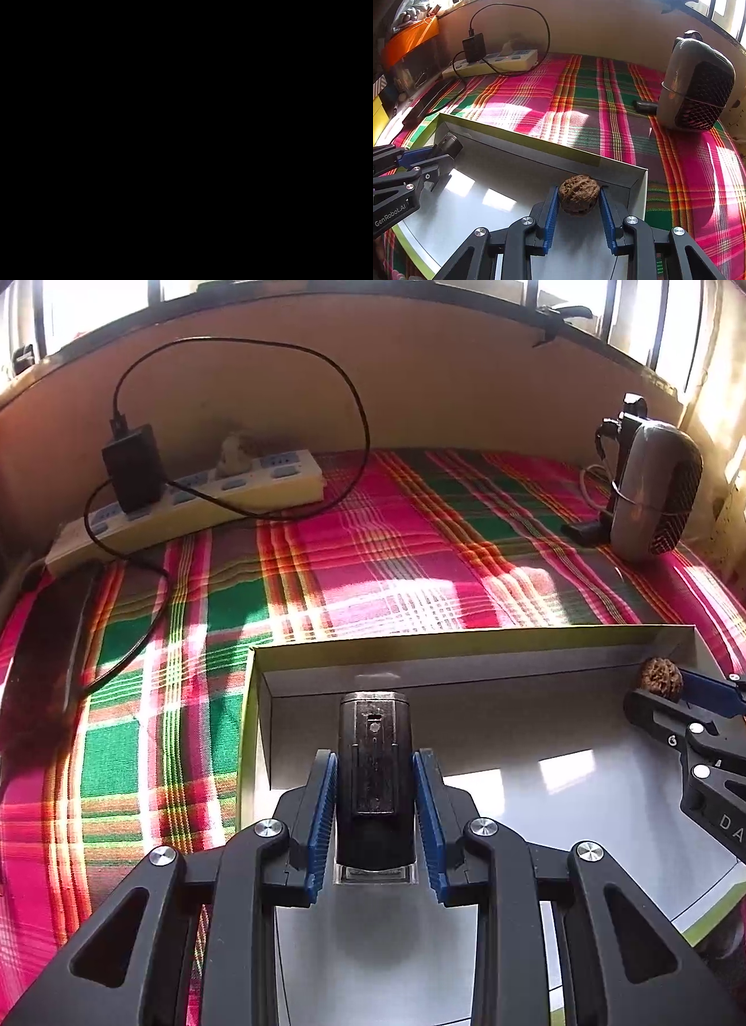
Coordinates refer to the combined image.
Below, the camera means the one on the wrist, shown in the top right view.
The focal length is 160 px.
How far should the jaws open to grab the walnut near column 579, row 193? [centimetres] My estimate is 2.9 centimetres.
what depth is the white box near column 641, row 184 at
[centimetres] Its depth is about 11.2 centimetres.
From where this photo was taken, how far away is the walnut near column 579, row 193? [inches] Its depth is about 4.1 inches.
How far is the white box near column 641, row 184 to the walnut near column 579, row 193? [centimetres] They're about 4.8 centimetres apart.
